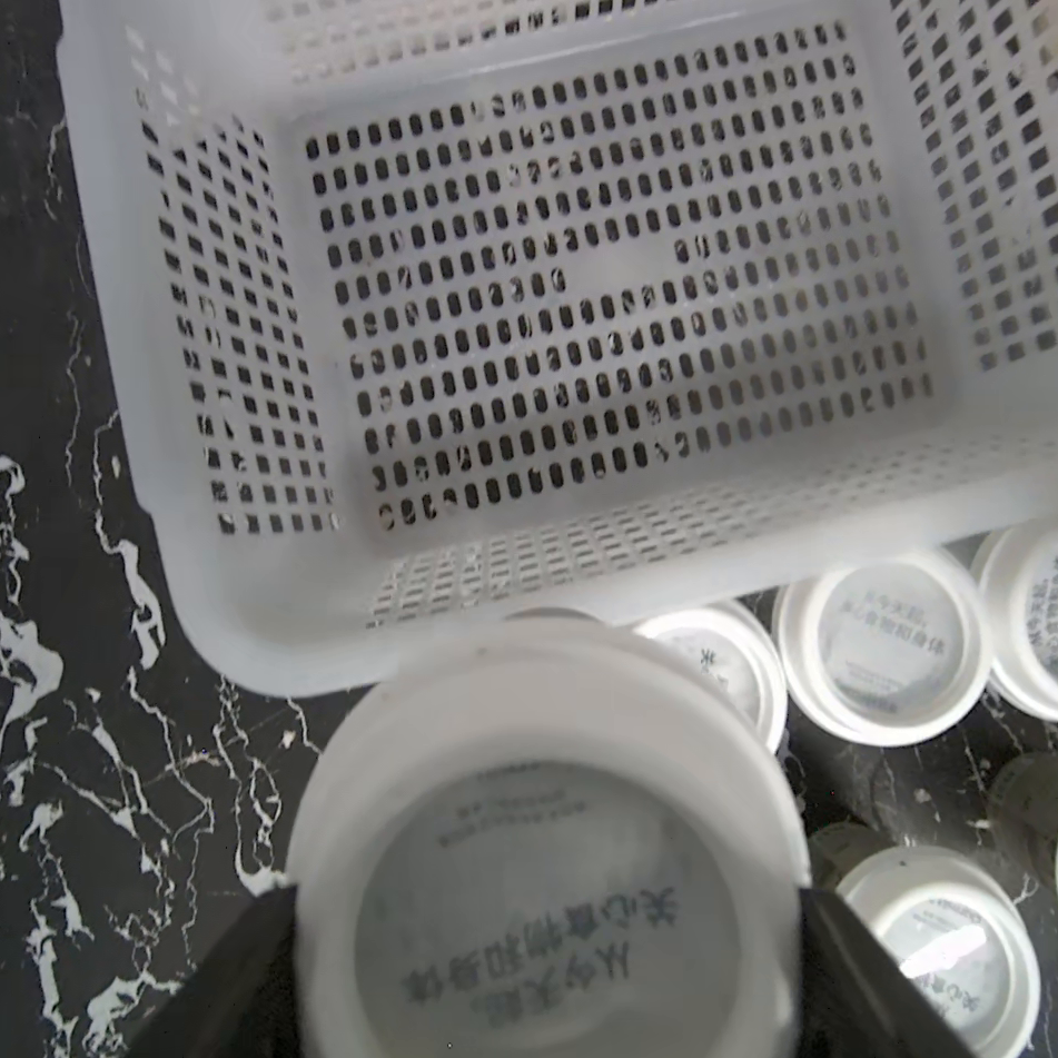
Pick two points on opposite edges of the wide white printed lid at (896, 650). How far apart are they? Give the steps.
Physical size: about 6.8 cm
Edge pixels: (785, 679), (984, 629)
Size in the image = sqrt((984 - 785)^2 + (679 - 629)^2) = 205 px
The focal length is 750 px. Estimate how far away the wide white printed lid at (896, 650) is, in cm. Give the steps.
Distance from the camera = focal length * physical size / size in the image = 750 * 6.8 / 205 = 24.9 cm
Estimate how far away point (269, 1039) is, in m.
0.076
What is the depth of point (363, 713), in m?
0.090
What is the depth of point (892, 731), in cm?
24.8
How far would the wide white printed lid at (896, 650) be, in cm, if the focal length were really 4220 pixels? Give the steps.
Distance from the camera = focal length * physical size / size in the image = 4220 * 6.8 / 205 = 140.0 cm
